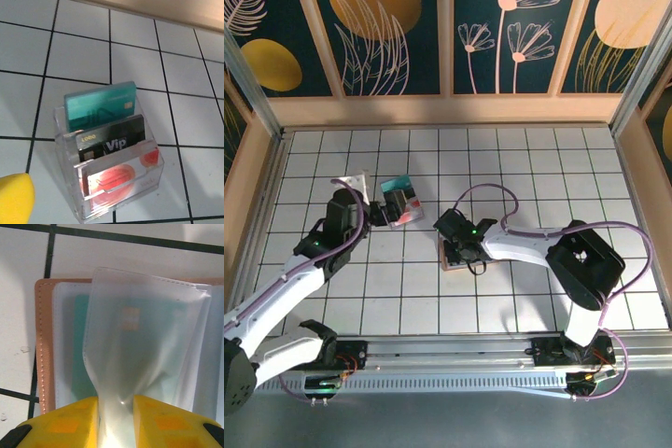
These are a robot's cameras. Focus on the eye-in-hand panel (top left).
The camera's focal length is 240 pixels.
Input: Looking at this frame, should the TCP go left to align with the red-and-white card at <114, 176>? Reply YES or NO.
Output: YES
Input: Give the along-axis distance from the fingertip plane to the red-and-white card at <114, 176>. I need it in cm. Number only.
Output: 12.0
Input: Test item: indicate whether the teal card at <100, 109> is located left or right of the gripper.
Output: left
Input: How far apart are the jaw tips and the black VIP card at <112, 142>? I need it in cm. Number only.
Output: 18.3
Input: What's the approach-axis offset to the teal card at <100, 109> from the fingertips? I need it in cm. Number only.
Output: 17.3
